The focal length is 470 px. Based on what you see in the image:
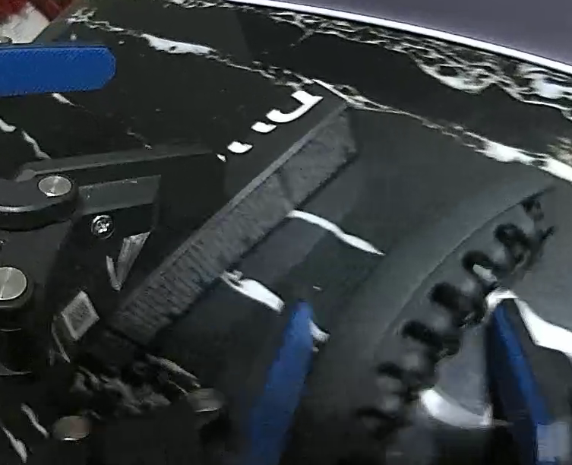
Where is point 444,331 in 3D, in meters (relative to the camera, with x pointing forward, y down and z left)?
(0.109, 0.025, -0.038)

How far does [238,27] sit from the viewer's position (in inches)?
8.76

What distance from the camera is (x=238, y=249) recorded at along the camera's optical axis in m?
0.150

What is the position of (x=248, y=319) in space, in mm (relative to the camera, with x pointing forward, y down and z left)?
(145, 27, 12)

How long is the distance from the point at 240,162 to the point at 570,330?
0.109 meters

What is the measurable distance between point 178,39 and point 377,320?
0.193m

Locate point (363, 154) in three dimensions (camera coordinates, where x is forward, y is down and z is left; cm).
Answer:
(16.2, -2.8, -2.7)

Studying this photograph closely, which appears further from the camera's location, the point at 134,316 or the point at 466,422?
the point at 134,316

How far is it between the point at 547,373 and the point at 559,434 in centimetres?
1.8

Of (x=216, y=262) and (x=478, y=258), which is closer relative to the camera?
(x=478, y=258)

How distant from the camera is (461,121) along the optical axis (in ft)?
0.515

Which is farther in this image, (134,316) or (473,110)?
(473,110)

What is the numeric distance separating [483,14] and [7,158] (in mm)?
253

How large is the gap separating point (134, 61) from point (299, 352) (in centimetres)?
19.4

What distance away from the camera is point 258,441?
3.14 inches

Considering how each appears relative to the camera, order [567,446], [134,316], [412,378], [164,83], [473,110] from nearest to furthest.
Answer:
[567,446] → [412,378] → [134,316] → [473,110] → [164,83]

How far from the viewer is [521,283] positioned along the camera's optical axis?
0.124 meters

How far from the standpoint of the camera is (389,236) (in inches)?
5.69

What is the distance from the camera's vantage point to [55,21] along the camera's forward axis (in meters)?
0.303

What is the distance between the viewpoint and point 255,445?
0.078m

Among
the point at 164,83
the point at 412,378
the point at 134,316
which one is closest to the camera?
the point at 412,378

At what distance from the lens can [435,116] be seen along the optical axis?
16.1 centimetres

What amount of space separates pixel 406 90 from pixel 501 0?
0.052m
